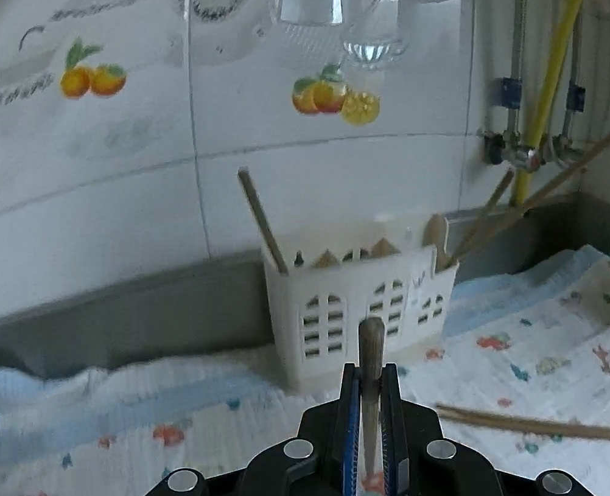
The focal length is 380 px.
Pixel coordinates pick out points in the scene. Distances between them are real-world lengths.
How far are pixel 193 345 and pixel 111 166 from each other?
207 millimetres

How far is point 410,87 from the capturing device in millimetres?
390

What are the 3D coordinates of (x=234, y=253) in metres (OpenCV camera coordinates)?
(-0.076, 0.005, 0.400)

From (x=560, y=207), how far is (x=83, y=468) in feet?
2.505

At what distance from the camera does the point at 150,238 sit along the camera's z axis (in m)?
0.359

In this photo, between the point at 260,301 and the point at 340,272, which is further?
the point at 260,301

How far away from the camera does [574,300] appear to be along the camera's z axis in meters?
0.448

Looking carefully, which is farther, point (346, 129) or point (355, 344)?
point (346, 129)

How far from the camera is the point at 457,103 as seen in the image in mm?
419

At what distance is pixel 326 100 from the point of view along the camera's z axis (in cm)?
36.7

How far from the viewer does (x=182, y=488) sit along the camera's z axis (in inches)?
2.52

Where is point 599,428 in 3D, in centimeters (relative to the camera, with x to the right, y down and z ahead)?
(28.2, 17.5, 25.0)

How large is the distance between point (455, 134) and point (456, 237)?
0.138 m

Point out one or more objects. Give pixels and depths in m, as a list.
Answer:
- cartoon-printed white cloth [582, 374]: 0.324 m
- tiled wall [125, 161]: 0.323 m
- white plastic slotted utensil caddy [363, 301]: 0.325 m

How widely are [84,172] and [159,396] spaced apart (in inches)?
9.17

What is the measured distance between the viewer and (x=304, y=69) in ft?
1.135

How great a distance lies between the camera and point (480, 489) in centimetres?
5.7
